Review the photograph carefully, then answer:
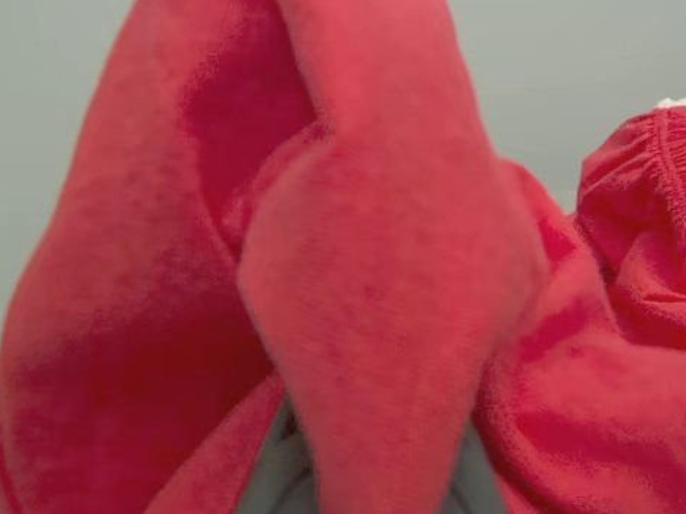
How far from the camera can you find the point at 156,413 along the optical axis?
10.2 cm

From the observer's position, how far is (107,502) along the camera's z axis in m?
0.107

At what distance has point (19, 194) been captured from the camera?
0.709 meters

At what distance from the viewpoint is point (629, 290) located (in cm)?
25.7

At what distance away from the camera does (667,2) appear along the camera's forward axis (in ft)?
2.745

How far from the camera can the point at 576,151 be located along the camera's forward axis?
0.896 meters

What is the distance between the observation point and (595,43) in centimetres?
83.4
